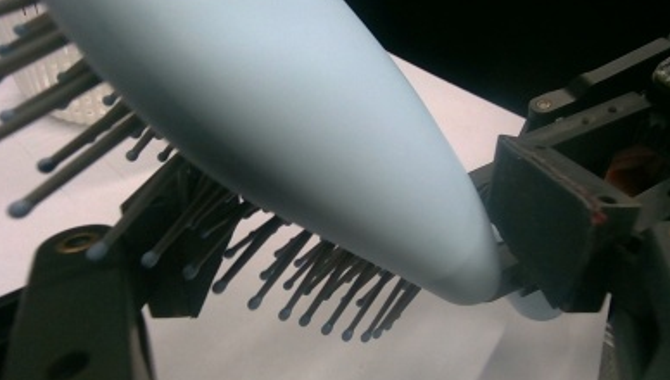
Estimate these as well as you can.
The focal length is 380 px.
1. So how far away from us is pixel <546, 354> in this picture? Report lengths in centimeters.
It's roughly 20.9cm from the lens.
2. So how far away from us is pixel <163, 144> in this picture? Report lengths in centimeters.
It's 26.8cm away.
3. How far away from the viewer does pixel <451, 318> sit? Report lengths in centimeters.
It's roughly 21.3cm from the lens.
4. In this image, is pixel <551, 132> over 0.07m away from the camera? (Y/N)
Y.
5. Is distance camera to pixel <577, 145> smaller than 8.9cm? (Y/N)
N.
